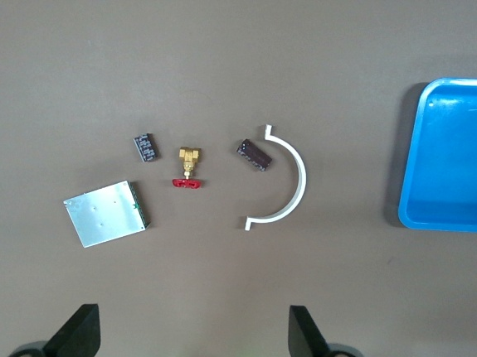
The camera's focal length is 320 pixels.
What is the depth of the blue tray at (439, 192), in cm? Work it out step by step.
Real size ≈ 26.3 cm
Opposite edges: (438, 79), (438, 229)
Size in the image = 229 - 79 = 150 px
Distance = focal length × real size / size in the image = 320 × 26.3 / 150 = 56.1 cm
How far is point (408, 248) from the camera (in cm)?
63.1
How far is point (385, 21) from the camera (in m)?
0.54
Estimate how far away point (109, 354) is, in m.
0.72
